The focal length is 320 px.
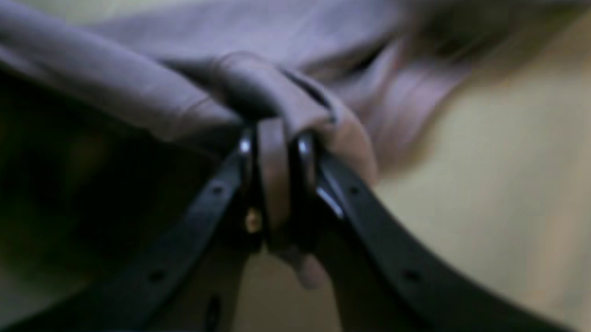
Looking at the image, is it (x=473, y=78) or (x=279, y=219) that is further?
(x=473, y=78)

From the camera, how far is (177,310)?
0.177 feet

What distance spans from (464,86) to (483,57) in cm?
2.5

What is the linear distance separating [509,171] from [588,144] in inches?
2.05

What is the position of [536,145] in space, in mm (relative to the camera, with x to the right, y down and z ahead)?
(158, -13, 209)

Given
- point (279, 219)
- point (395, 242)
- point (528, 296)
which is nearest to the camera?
point (395, 242)

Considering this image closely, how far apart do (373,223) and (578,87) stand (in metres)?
0.236

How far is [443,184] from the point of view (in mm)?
210

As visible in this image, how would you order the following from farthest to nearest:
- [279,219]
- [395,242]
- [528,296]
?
[528,296] → [279,219] → [395,242]

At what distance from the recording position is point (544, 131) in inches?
8.31

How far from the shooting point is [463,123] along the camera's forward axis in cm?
21.7

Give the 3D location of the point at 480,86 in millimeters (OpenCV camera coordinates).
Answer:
(124, -53, 215)

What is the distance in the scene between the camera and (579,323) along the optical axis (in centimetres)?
18.1

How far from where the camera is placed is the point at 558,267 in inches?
7.44

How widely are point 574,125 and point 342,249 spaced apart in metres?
0.221

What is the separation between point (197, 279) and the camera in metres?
0.060

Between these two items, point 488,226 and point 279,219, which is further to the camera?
point 488,226

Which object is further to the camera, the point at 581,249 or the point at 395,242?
the point at 581,249

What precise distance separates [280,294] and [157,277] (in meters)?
0.157

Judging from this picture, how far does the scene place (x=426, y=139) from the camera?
0.210 meters

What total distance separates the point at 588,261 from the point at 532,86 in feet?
0.383

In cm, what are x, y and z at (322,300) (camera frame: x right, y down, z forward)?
(1.6, 8.3, 19.6)

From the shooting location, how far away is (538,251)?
0.193 m
